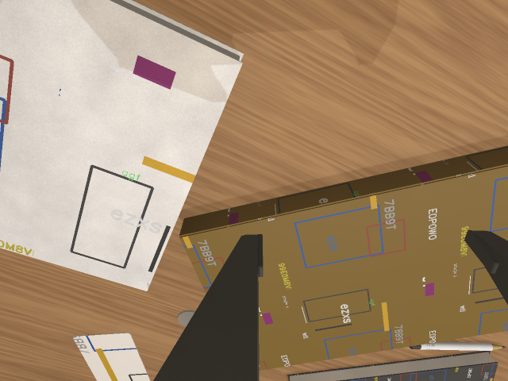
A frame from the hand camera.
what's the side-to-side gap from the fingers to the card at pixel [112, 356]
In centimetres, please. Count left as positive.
18
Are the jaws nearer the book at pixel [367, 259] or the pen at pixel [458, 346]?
book
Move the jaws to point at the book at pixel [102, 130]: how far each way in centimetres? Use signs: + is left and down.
(12, -1)
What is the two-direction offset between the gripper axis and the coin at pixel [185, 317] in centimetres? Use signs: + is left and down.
(10, 17)
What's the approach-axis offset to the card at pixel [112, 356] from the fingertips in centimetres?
10
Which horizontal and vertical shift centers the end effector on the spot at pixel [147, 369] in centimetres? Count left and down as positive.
(15, 25)
